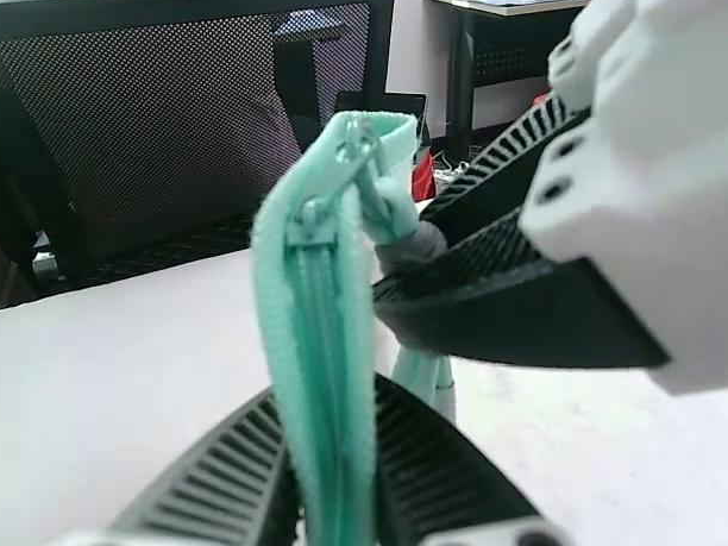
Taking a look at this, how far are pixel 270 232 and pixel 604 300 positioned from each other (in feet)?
0.187

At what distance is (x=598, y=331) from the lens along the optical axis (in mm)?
84

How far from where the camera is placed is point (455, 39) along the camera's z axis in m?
2.162

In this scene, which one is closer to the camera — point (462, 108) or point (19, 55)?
point (19, 55)

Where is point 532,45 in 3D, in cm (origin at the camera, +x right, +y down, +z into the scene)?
(70.0, -94.5, 224.9)

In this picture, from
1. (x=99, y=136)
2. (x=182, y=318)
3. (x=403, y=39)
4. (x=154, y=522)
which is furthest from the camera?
(x=403, y=39)

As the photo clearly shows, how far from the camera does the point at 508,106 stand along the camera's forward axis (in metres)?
2.496

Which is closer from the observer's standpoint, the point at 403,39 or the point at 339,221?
the point at 339,221

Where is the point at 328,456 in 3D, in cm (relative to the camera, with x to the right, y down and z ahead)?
(-0.7, 3.4, 10.0)

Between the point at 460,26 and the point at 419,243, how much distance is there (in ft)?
7.334

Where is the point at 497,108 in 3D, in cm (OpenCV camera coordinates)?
(61.7, -75.6, 248.5)

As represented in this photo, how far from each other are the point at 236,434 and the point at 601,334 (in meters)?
0.066

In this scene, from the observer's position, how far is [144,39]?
0.560 metres

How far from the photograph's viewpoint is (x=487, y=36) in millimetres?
2158

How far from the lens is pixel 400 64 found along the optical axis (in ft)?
7.155

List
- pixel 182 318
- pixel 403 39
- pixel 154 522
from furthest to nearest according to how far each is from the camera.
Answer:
1. pixel 403 39
2. pixel 182 318
3. pixel 154 522

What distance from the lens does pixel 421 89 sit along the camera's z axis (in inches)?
89.67

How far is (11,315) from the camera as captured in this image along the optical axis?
1.489ft

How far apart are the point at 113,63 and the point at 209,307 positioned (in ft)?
1.046

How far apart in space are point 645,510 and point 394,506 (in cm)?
22.8

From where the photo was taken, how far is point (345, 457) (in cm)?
9.9

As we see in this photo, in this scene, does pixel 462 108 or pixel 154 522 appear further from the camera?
pixel 462 108
